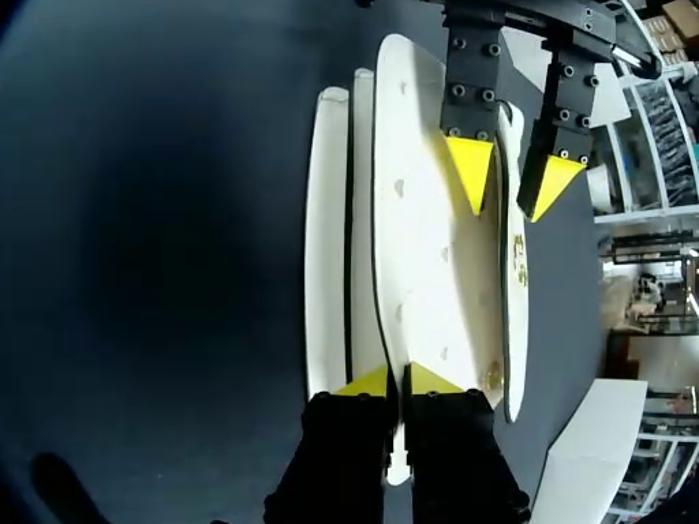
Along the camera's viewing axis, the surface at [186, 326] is 11.2 cm out.
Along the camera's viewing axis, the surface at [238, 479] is 11.3 cm out.
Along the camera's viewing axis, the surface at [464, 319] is 13.2 cm out.
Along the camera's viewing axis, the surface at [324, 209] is 14.7 cm out.
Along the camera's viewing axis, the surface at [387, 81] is 11.0 cm out.
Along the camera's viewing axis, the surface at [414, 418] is 7.6 cm out.
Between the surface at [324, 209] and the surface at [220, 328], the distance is 7.8 cm.
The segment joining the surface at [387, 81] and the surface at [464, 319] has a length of 12.0 cm.
